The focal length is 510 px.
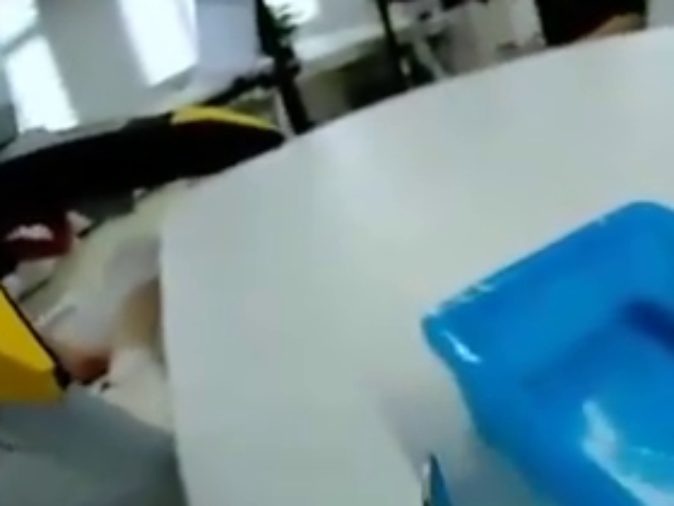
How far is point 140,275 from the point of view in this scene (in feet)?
2.91

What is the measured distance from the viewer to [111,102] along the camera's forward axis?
3.44 metres

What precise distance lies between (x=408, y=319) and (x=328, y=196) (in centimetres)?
22.9

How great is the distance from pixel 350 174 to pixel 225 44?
470 mm

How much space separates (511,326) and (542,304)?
1.7 centimetres

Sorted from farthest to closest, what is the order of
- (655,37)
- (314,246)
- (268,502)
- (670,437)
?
(655,37) > (314,246) > (268,502) > (670,437)

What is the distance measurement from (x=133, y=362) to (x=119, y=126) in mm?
589

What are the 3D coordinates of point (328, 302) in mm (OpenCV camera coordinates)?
(-6, 31, 320)

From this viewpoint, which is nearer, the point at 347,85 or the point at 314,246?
the point at 314,246

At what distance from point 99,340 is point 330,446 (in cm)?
74.2

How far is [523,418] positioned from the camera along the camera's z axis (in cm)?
13.4

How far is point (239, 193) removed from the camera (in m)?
0.59

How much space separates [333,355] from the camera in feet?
0.90

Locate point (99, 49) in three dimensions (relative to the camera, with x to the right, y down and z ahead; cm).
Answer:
(-181.9, -150.3, 326.9)

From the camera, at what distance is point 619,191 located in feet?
1.04

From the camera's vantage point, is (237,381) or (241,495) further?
(237,381)

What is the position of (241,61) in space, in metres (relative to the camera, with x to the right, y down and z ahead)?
(-0.164, -0.303, 0.769)

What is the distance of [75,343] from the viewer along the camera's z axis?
2.849ft

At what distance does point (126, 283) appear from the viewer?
2.955 feet

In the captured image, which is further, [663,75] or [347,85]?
[347,85]

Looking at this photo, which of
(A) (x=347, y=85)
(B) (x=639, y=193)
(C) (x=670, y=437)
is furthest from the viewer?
(A) (x=347, y=85)

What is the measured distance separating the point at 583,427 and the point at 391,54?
1.86 m

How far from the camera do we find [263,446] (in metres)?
0.23
